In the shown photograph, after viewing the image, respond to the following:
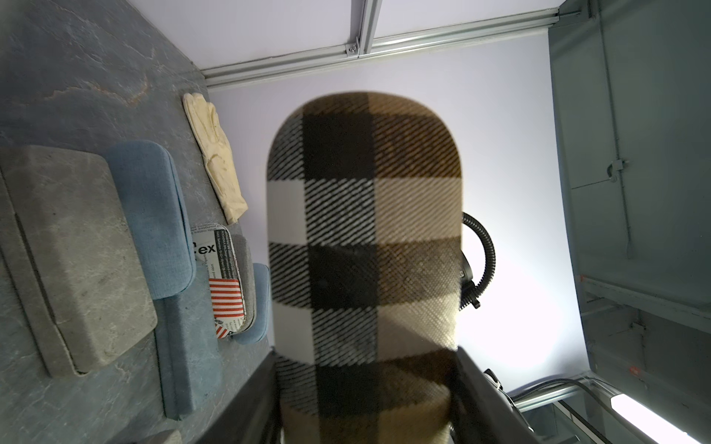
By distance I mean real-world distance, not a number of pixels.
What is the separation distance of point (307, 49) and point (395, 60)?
0.229 metres

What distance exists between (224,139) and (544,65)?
0.881m

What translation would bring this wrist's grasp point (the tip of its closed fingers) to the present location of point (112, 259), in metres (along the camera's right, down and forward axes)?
(-0.210, -0.017, 0.118)

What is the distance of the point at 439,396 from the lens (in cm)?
7.2

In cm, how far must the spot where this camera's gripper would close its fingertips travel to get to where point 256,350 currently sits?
52.7

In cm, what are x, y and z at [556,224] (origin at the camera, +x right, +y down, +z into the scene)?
(59.8, 1.6, 75.2)

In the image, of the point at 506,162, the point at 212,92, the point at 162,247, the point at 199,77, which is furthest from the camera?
the point at 506,162

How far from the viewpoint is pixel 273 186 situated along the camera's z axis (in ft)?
0.204

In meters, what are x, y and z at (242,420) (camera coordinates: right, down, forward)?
(-0.030, 0.049, 0.064)

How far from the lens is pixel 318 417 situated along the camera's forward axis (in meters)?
0.067

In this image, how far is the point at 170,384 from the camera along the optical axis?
0.896 ft

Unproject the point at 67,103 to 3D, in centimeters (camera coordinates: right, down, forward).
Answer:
(-27.6, -10.3, 23.7)

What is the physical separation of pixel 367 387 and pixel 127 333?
251 millimetres

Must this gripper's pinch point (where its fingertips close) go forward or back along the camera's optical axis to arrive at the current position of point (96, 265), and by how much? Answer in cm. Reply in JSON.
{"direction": "forward", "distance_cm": 10.2}

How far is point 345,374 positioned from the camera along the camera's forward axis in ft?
0.215

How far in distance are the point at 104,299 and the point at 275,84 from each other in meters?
0.586

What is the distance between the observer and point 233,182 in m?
0.569

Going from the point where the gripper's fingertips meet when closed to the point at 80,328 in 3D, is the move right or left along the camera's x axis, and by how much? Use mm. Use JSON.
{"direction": "left", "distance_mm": 202}

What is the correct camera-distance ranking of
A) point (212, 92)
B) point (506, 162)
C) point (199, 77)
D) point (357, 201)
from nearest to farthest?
point (357, 201) → point (199, 77) → point (212, 92) → point (506, 162)

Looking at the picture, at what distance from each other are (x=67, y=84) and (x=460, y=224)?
37.4 cm

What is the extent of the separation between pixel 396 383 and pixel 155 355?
1.074ft

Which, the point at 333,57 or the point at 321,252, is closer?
the point at 321,252

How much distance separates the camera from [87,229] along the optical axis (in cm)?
19.6

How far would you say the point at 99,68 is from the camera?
0.925 ft

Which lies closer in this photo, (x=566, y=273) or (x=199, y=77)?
(x=199, y=77)

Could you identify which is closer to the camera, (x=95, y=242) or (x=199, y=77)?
(x=95, y=242)

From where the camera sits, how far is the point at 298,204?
0.197ft
